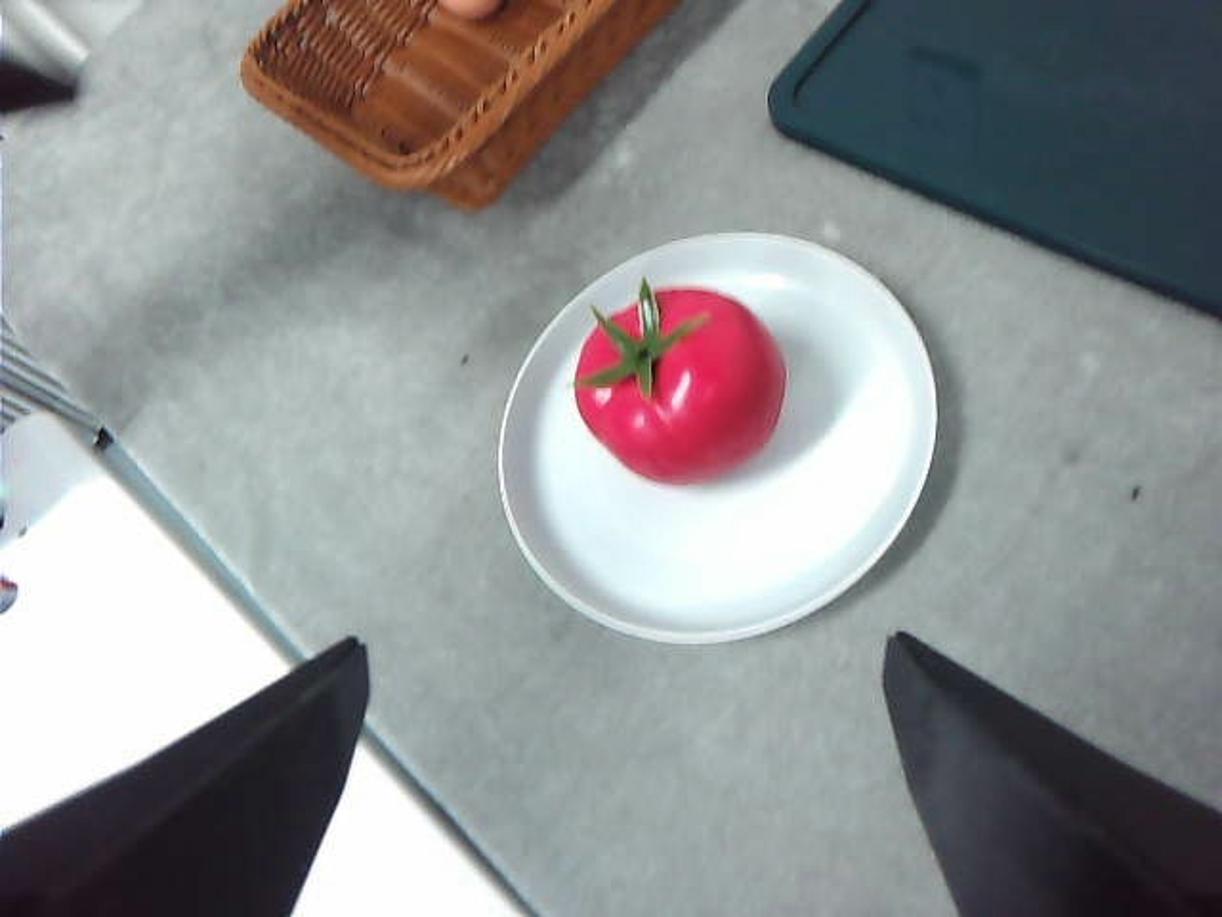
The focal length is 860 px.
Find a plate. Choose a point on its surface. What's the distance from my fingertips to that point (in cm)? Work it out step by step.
Where the fingertips would meet: pixel (633, 662), depth ≈ 12.3 cm
Plate: pixel (802, 518), depth ≈ 34.5 cm
Forward = object depth − fingertip depth = 34.5 − 12.3 = 22.2 cm
Right of the fingertips ≈ 7.0 cm
Down from the fingertips ≈ -0.4 cm
Total distance = √(forward² + right² + down²) = √(22.2² + 7.0² + (-0.4)²) = 23.3 cm
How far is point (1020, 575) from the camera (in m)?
0.314
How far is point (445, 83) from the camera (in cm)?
51.4
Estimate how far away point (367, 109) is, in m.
0.527
